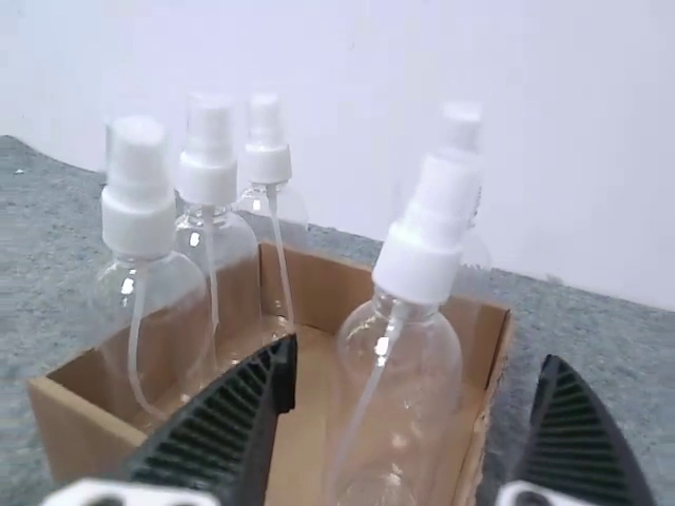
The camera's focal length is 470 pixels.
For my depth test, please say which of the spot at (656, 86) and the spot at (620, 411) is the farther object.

Between the spot at (656, 86) and the spot at (620, 411), the one lying at greater depth is the spot at (656, 86).

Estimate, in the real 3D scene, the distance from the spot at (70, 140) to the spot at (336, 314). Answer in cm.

The actual distance between the spot at (70, 140) and the spot at (336, 314) is close to 41.4 cm.

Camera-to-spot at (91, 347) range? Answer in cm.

The distance between the camera and the spot at (91, 347) comes out to 20.0 cm.

